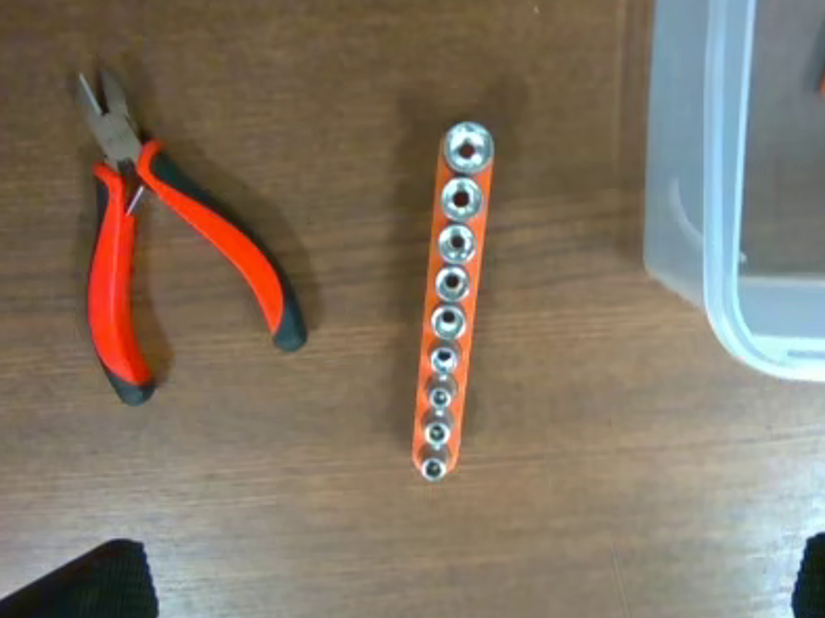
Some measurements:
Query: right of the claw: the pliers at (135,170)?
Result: no
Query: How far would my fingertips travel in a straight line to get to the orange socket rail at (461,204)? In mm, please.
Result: 152 millimetres
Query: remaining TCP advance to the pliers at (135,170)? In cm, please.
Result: 15.7 centimetres
